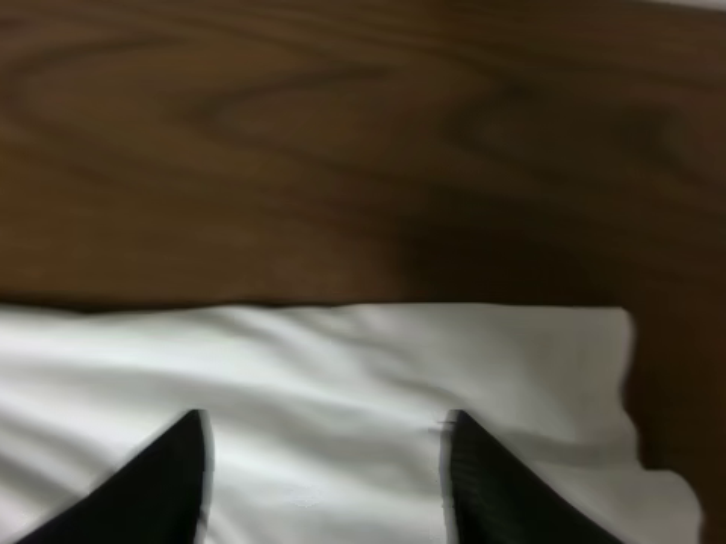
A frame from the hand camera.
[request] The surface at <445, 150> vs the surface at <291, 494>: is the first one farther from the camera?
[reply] Yes
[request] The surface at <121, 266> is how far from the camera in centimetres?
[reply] About 22.9 cm
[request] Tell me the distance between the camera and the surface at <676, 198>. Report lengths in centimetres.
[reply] About 25.4 cm
